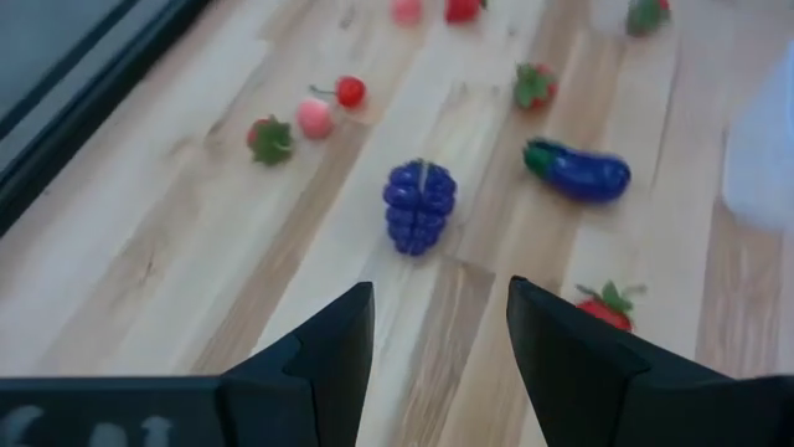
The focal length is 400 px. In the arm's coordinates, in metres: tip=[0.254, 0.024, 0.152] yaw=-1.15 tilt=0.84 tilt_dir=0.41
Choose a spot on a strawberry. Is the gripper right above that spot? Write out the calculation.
Strawberry: at (534, 88)
Where the gripper would land: (416, 380)
Gap right in the picture ≈ 0.095 m
Gap up in the picture ≈ 0.210 m
Picture right, in the arm's axes = (cos(yaw), sin(yaw)) = (cos(-1.15), sin(-1.15)) = (0.408, -0.913)
Picture up, in the arm's axes = (-sin(yaw), cos(yaw)) = (0.913, 0.408)
Move = gap right · picture right + gap up · picture up = 0.095 · (0.408, -0.913) + 0.210 · (0.913, 0.408) = (0.230, -0.001) m
Goal = tip + move = (0.254, 0.024) + (0.230, -0.001) = (0.484, 0.023) m
Length of the move = √(0.230² + (-0.001)²) = 0.230 m
Lined up (within 0.02 m)? 0.230 ≥ 0.02, so no
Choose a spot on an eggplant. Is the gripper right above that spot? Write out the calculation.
Eggplant: at (588, 175)
Where the gripper would land: (416, 380)
Gap right in the picture ≈ 0.119 m
Gap up in the picture ≈ 0.127 m
Picture right, in the arm's axes = (cos(yaw), sin(yaw)) = (cos(-1.15), sin(-1.15)) = (0.408, -0.913)
Picture up, in the arm's axes = (-sin(yaw), cos(yaw)) = (0.913, 0.408)
Move = gap right · picture right + gap up · picture up = 0.119 · (0.408, -0.913) + 0.127 · (0.913, 0.408) = (0.165, -0.057) m
Goal = tip + move = (0.254, 0.024) + (0.165, -0.057) = (0.419, -0.033) m
Length of the move = √(0.165² + (-0.057)²) = 0.175 m
Lined up (within 0.02 m)? 0.175 ≥ 0.02, so no
